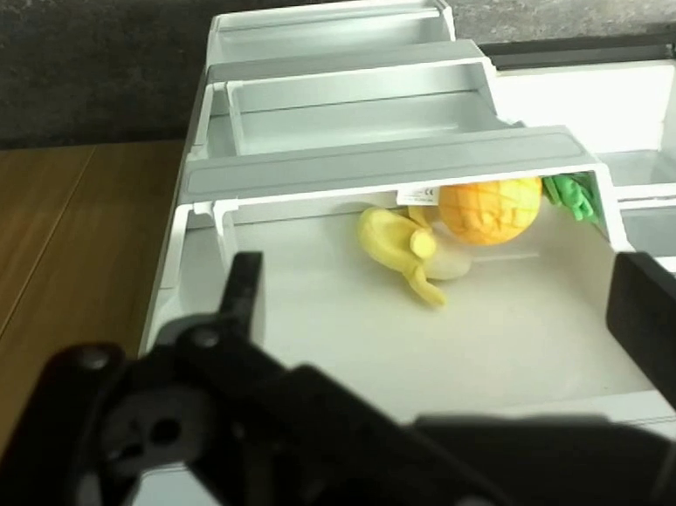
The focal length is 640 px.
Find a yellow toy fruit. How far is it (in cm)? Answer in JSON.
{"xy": [487, 210], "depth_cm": 60.1}
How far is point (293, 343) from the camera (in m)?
0.647
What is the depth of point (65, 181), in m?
1.360
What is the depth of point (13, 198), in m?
1.306
